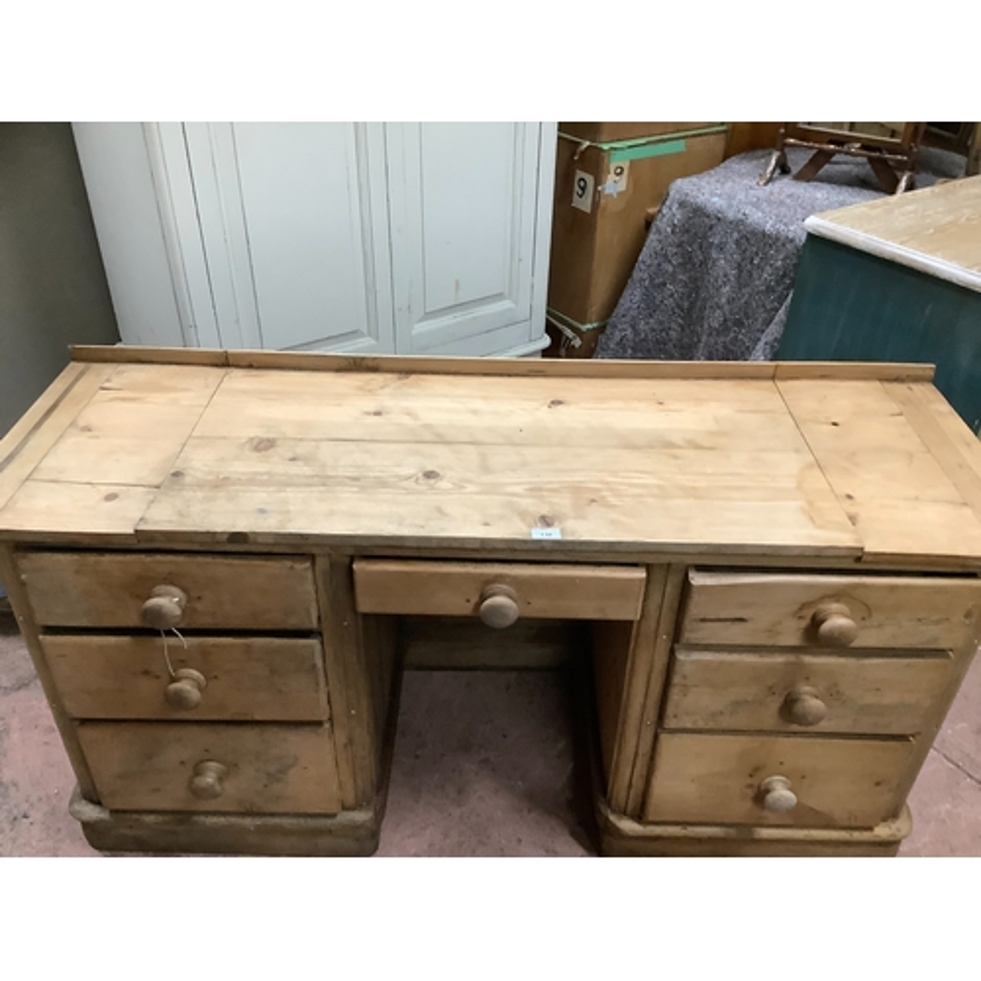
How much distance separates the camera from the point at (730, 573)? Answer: 165cm.
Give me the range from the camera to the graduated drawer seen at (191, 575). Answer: 165cm.
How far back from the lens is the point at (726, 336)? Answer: 258cm.
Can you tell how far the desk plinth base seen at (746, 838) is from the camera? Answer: 185cm.
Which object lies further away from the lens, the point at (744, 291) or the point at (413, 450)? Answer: The point at (744, 291).
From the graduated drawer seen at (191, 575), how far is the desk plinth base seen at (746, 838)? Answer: 84cm.
